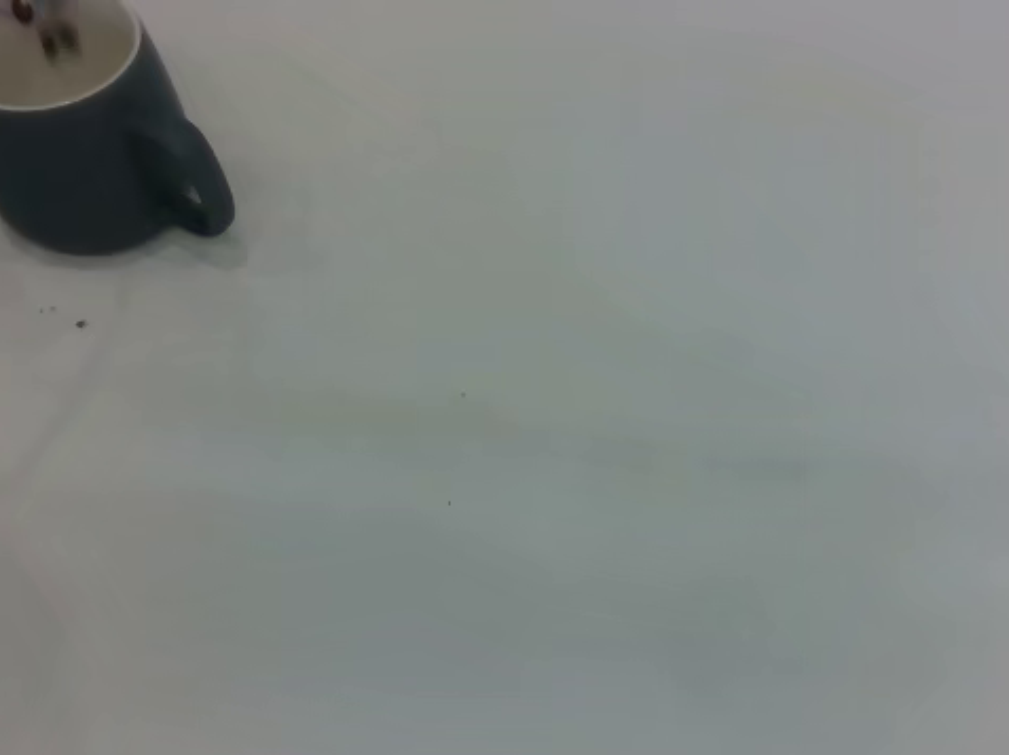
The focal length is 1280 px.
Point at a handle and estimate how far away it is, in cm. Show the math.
Position in the image: (178, 159)
Endpoints: (158, 189), (216, 160)
Apparent size = √((216 - 158)² + (189 - 160)²) = 65 px
Actual size ≈ 2.8 cm
Distance = focal length × actual size / apparent size = 1280 × 2.8 / 65 = 55.1 cm
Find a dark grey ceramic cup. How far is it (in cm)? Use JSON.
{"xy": [89, 157], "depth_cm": 53.1}
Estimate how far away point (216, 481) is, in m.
0.531
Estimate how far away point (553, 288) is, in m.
0.582
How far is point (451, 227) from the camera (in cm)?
59.8
